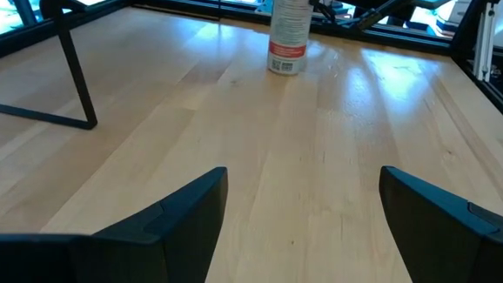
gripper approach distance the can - 317mm
